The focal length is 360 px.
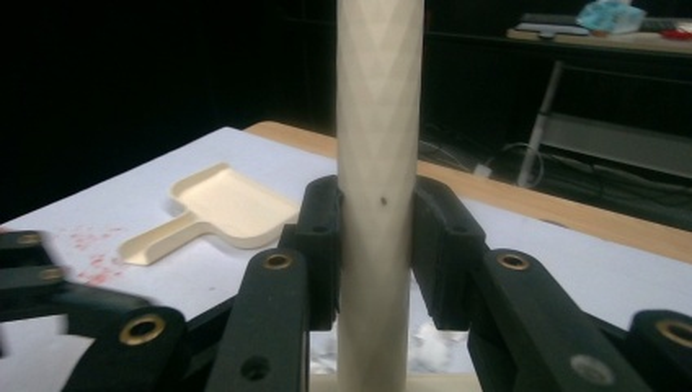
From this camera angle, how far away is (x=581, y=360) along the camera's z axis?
0.049 m

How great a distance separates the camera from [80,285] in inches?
5.50

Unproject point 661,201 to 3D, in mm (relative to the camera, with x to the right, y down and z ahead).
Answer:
(1449, 28, 1611)

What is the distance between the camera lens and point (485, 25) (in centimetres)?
123.0

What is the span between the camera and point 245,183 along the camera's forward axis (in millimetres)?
483

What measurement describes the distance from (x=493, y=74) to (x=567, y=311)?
1.805 metres

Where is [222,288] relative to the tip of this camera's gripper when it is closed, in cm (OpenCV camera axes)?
(-12.3, 8.0, 21.8)

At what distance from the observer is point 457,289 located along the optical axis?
0.254 feet

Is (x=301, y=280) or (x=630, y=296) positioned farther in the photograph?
(x=630, y=296)

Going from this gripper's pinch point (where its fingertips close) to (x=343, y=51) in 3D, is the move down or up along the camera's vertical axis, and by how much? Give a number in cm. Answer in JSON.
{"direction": "up", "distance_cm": 4.1}

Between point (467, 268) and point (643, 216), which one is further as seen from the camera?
point (643, 216)

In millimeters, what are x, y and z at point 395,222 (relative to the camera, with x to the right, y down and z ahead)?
(13, 7, 90)

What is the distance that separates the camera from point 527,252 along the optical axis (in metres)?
0.367

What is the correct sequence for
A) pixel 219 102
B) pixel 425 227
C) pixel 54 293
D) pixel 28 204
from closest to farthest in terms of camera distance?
pixel 425 227, pixel 54 293, pixel 28 204, pixel 219 102

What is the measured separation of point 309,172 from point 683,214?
1835 millimetres

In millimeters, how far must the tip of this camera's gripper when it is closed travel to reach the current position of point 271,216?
323

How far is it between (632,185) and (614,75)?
0.647m

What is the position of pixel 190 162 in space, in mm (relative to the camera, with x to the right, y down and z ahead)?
(-235, -50, 537)

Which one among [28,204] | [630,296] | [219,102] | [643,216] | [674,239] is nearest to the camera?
[630,296]

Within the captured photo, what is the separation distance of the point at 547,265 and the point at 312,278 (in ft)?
1.141

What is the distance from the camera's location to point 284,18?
53.99 inches

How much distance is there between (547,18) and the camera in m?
1.192

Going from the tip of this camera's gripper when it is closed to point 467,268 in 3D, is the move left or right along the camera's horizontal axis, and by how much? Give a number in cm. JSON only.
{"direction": "right", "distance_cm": 1.7}

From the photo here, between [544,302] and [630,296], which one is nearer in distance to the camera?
[544,302]

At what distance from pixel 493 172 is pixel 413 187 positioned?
6.147 ft

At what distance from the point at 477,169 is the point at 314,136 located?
55.13 inches

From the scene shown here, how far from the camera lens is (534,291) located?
0.206 feet
